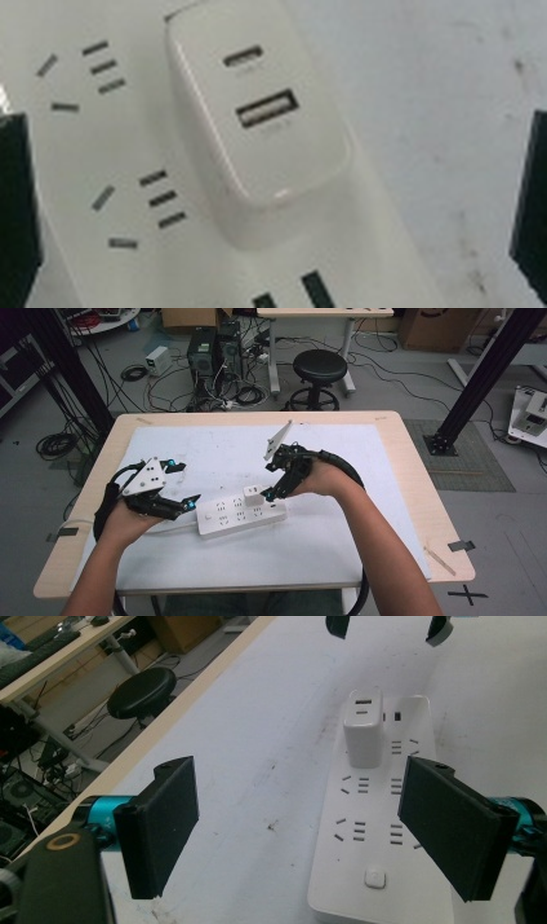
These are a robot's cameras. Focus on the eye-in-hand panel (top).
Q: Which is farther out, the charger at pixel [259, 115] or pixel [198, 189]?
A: Pixel [198, 189].
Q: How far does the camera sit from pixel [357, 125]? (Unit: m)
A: 0.227m.
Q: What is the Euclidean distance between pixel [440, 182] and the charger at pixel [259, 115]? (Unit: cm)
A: 10.1cm.
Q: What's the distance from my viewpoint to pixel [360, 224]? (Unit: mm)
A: 186mm.
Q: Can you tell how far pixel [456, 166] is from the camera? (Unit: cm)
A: 22.6cm.
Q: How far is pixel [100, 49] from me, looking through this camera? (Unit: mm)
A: 195mm.
